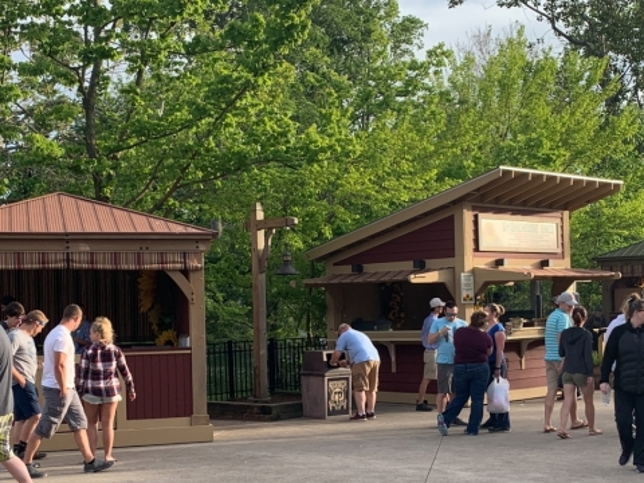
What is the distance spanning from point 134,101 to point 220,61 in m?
1.61

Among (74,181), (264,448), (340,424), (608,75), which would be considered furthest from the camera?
(608,75)

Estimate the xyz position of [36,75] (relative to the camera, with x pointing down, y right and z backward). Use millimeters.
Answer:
(-2753, -4767, -17393)

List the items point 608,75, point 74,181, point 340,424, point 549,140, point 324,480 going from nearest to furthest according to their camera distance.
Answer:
point 324,480
point 340,424
point 74,181
point 549,140
point 608,75

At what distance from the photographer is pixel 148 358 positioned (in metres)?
13.4

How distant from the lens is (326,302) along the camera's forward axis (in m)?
19.0

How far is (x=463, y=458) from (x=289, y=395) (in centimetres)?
734

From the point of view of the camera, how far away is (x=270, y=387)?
17.8 metres

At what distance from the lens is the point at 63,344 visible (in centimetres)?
1010

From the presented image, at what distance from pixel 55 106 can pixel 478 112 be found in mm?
10431

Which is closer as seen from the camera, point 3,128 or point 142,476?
point 142,476

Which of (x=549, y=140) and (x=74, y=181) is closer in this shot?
(x=74, y=181)

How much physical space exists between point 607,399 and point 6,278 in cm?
946

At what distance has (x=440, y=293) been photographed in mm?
18104

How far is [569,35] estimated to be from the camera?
118 feet

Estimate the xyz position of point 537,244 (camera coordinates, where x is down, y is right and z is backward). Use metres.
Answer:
(0.07, 3.80, -18.34)

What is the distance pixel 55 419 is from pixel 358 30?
2853 cm

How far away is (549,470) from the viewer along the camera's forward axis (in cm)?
1008

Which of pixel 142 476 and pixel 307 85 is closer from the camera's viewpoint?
pixel 142 476

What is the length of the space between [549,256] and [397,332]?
3234 millimetres

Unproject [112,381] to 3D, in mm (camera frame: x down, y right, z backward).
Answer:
(1465, -2195, -10631)

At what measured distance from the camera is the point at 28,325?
10274 mm

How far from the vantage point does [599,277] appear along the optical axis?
64.3 ft
